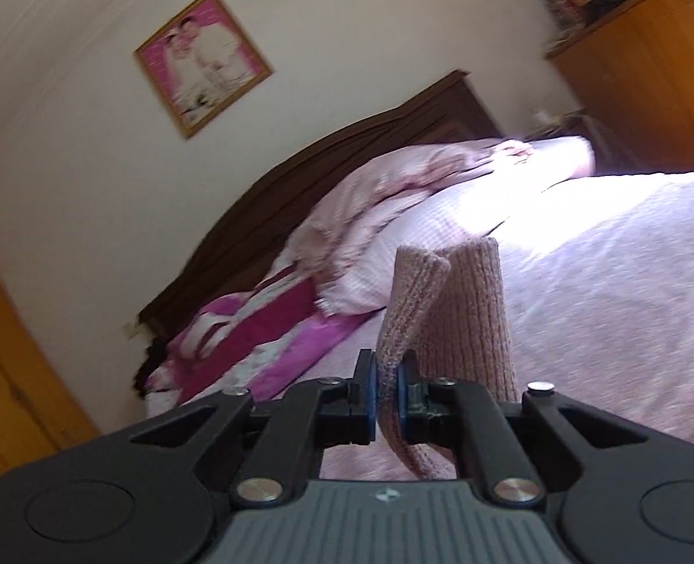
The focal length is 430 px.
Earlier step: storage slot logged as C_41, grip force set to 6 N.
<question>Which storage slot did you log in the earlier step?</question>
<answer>Slot C_41</answer>
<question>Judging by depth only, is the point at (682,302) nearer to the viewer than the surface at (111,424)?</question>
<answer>Yes.</answer>
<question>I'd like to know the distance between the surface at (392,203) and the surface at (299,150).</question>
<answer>1.21 m.</answer>
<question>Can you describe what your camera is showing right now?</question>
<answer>My gripper is holding a pinkish ribbed knit item above a bed with a dark wooden headboard, rumpled bedding and a framed picture on the wall behind it.</answer>
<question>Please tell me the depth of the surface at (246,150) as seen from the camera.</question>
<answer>2.55 m.</answer>
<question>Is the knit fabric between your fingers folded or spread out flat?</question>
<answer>Folded over</answer>
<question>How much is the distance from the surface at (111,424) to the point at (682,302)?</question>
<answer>3.60 m.</answer>
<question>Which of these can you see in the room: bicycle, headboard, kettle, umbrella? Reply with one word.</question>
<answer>Headboard</answer>
